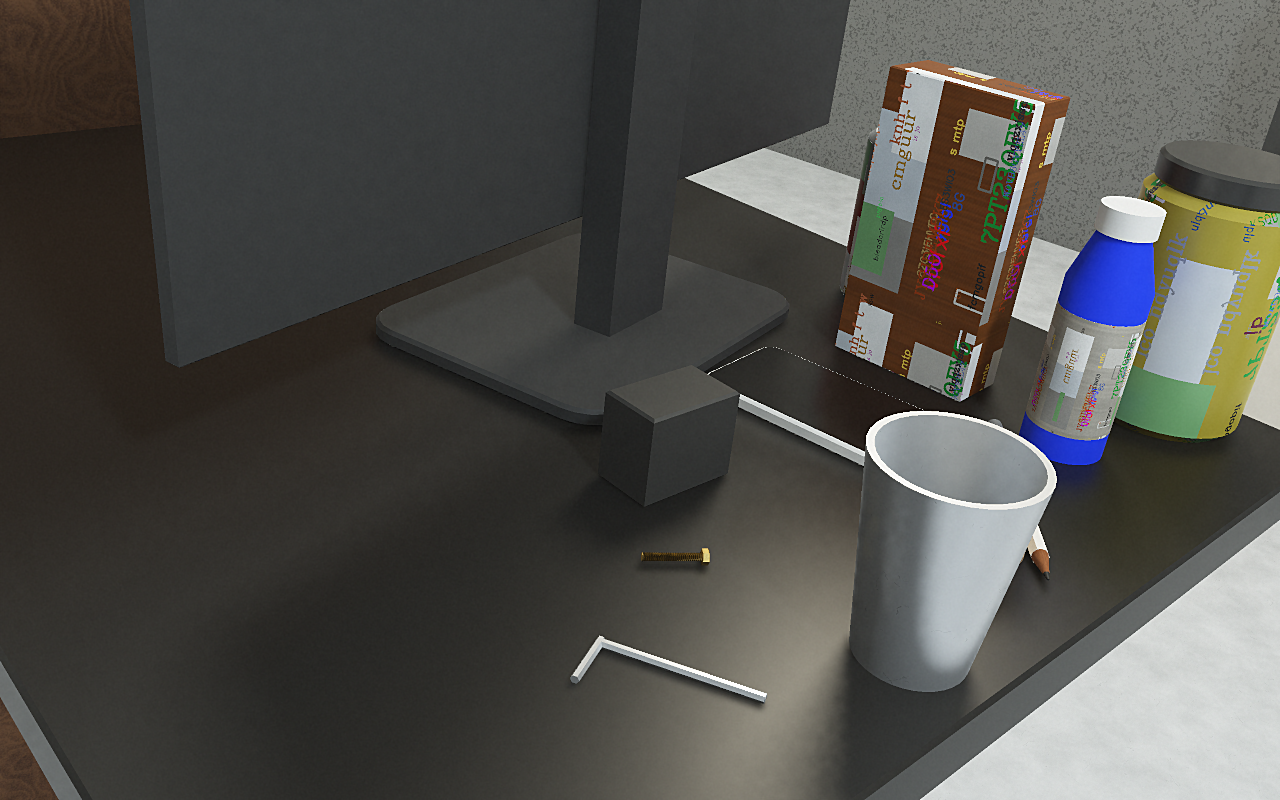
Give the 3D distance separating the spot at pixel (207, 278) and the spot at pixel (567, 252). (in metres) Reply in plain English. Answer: Around 0.350 m.
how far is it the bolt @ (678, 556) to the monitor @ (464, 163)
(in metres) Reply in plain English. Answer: The distance is about 0.210 m.
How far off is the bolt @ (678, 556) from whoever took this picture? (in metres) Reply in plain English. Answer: I'd say 0.496 m.
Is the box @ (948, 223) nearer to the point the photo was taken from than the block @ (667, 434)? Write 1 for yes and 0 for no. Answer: 0
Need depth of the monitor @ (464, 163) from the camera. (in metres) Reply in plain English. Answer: Approximately 0.552 m.
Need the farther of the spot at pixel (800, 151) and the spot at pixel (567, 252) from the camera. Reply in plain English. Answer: The spot at pixel (800, 151) lies farther out.
